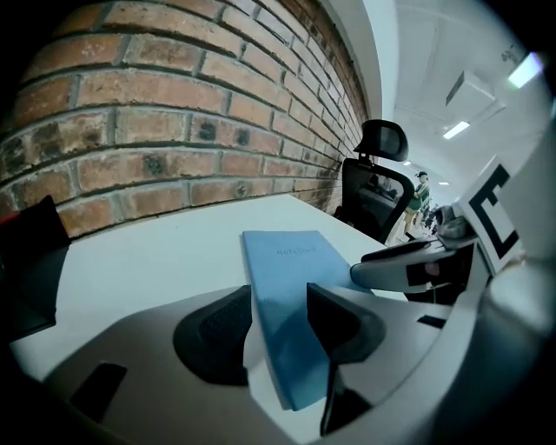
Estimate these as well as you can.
Prompt: From the camera, how far is the spot at pixel [285, 176]? Roughly is fine. Write numbers in words.
Response: seventeen inches

Prompt: Between the spot at pixel [234, 312] and the spot at pixel [242, 185], which is further from where the shot was taken?
Response: the spot at pixel [242, 185]

Prompt: what depth is the spot at pixel [189, 162] at
Roughly is fine. Write numbers in words.
Response: eight inches

Prompt: Looking at this photo, what's the depth of the spot at pixel [241, 178]? Roughly is fine. Write numbers in words.
Response: twelve inches

Prompt: How far away from the viewer does the spot at pixel [208, 234] sit? Roughly is fine. Write numbers in words.
Response: seven inches

Prompt: Give the depth of the spot at pixel [318, 270] relative to the camera. Roughly is fine. Write numbers in words.
Response: seven inches

